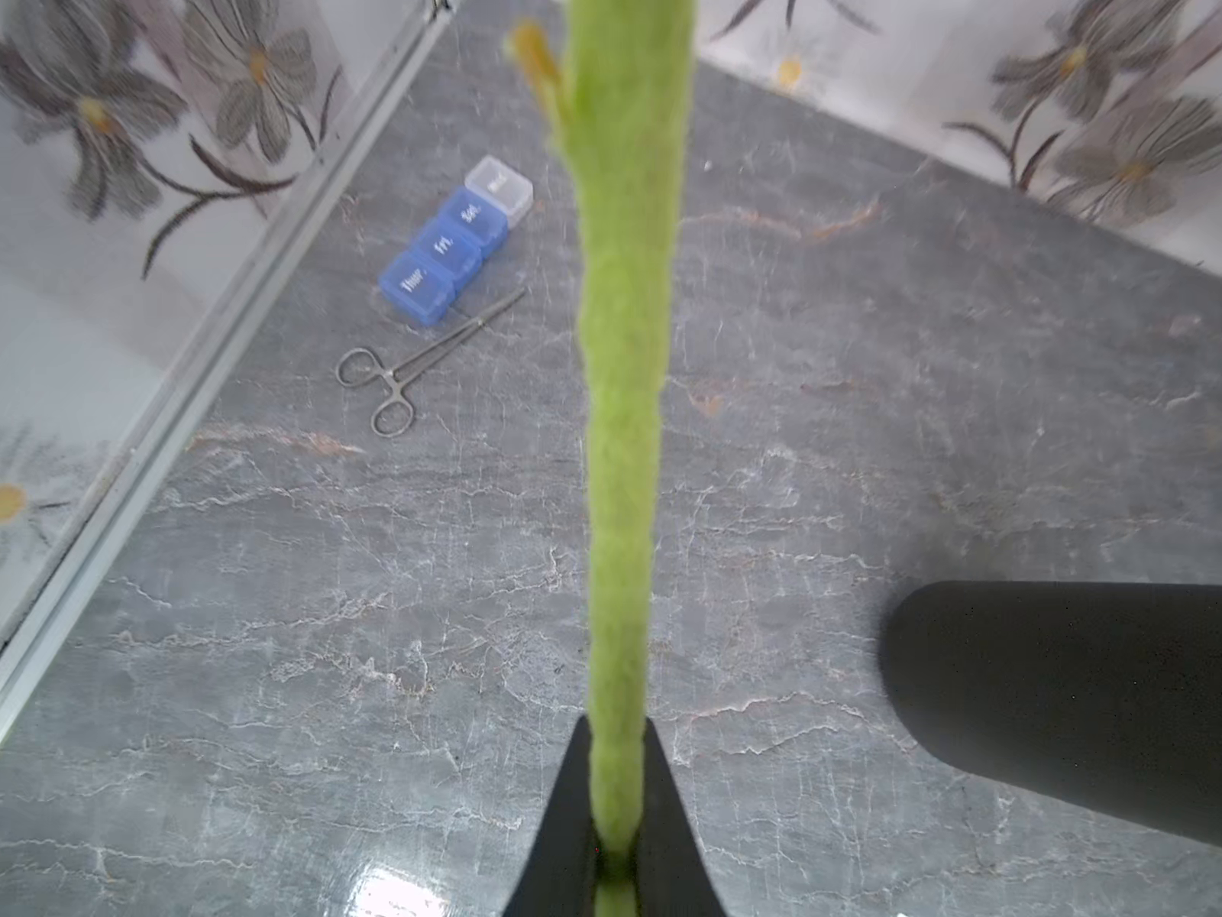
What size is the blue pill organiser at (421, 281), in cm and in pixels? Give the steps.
Real size ≈ 11.7 cm
Edge pixels: (401, 308), (513, 170)
Size in pixels = sqrt((513 - 401)^2 + (308 - 170)^2) = 178 px
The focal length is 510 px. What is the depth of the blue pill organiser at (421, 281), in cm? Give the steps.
Depth = focal length * real size / size in pixels = 510 * 11.7 / 178 = 33.5 cm
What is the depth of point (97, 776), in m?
0.250
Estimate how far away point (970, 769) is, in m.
0.274
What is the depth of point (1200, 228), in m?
0.428
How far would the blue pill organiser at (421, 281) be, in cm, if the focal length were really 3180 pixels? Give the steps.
Depth = focal length * real size / size in pixels = 3180 * 11.7 / 178 = 209.0 cm
